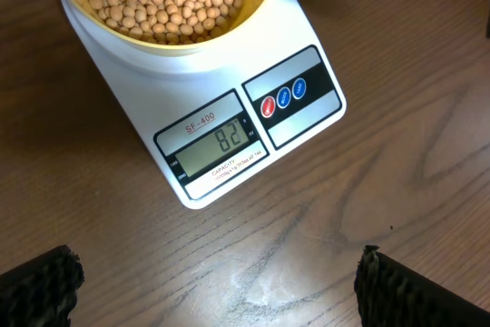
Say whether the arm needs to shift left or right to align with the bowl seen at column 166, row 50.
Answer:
left
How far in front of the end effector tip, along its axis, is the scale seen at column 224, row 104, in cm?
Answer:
13.6 centimetres
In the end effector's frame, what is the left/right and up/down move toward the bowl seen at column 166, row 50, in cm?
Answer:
left 3.0 centimetres, then up 5.7 centimetres
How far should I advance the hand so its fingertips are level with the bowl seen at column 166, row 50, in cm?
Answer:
10.3 centimetres
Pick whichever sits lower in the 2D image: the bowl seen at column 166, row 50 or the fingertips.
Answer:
the fingertips
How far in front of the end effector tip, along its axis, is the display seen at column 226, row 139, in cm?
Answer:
12.7 centimetres
